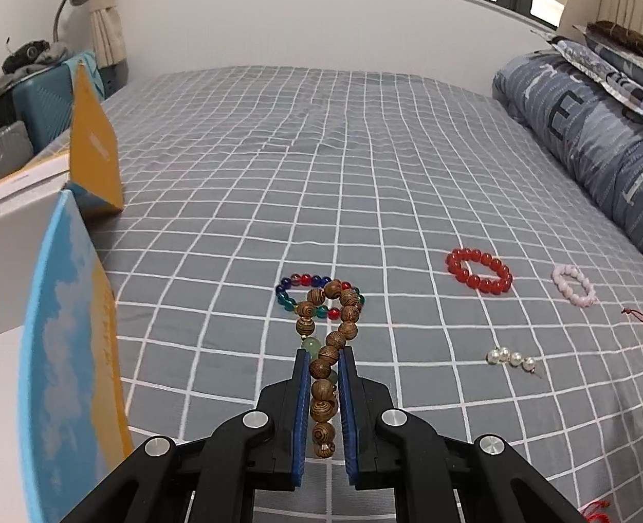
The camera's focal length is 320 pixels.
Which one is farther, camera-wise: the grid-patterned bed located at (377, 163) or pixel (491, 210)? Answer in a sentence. The grid-patterned bed located at (377, 163) is the more distant one.
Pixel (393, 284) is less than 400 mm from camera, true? yes
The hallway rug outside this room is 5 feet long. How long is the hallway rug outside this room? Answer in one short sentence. The hallway rug is 5 feet long.
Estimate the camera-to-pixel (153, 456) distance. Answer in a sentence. It's roughly 54 mm from the lens.
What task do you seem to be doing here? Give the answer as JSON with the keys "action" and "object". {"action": "picking up or moving", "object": "beaded bracelet"}
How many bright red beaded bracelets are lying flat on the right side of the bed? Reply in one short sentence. There is one bright red beaded bracelet lying there.
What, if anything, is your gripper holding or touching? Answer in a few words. A brown beaded bracelet
